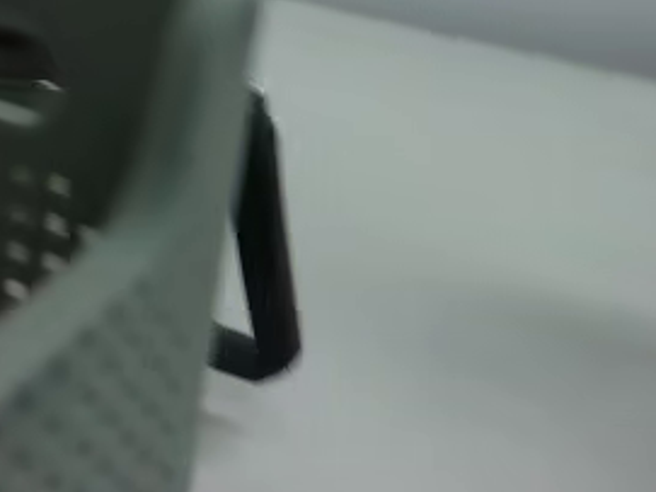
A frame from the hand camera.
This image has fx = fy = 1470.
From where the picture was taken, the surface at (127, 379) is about 255mm away.
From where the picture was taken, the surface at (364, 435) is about 474mm away.
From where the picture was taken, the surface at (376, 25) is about 879mm away.
